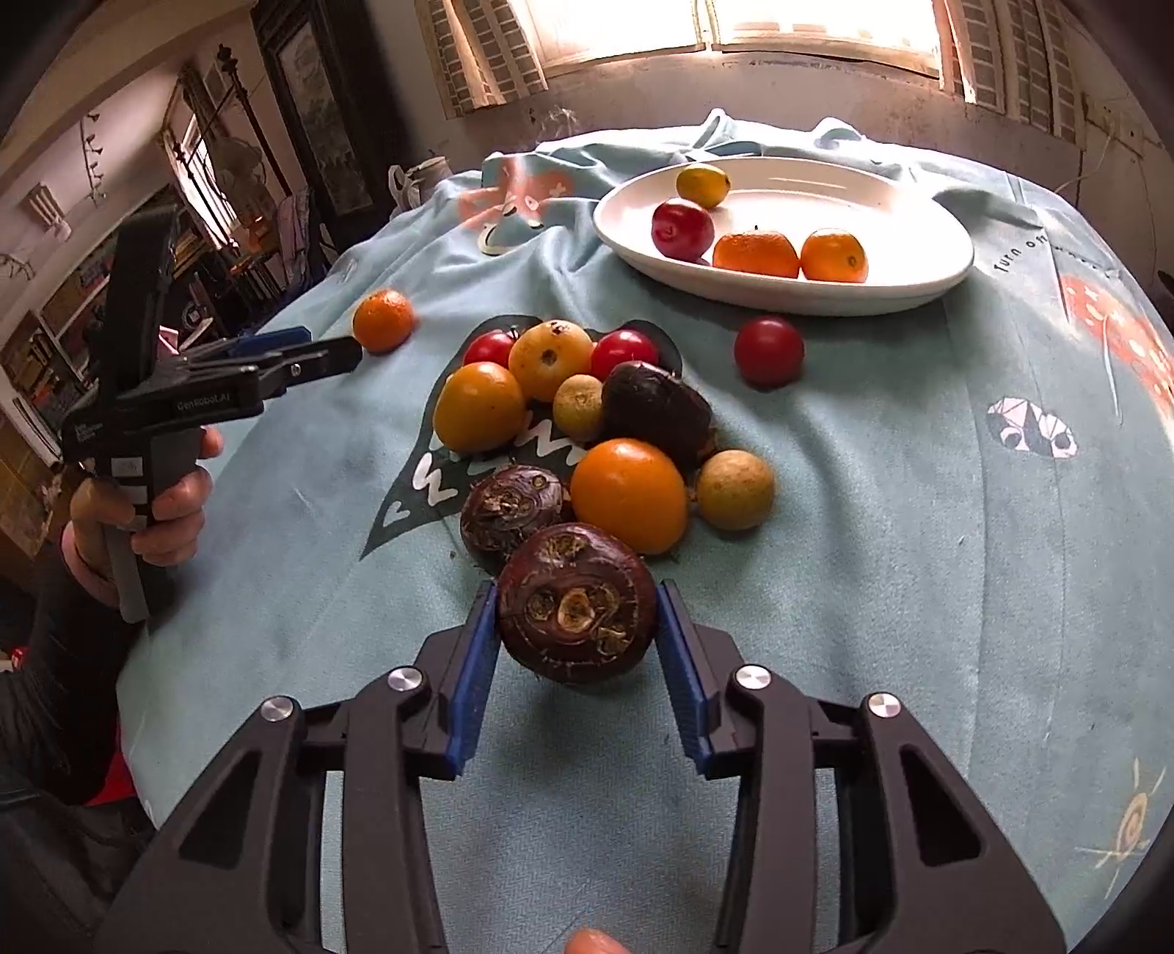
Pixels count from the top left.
Input: Please work out how wide the dark brown round fruit at (x=577, y=594) is. (Unit: millimetres)
Output: 40
Input: the red fruit at (x=768, y=346) or the plate nearer to camera
Output: red fruit
Input: What's nearer the camera in this picture, the orange at (x=625, y=485) or the dark brown round fruit at (x=577, y=594)?
Output: dark brown round fruit
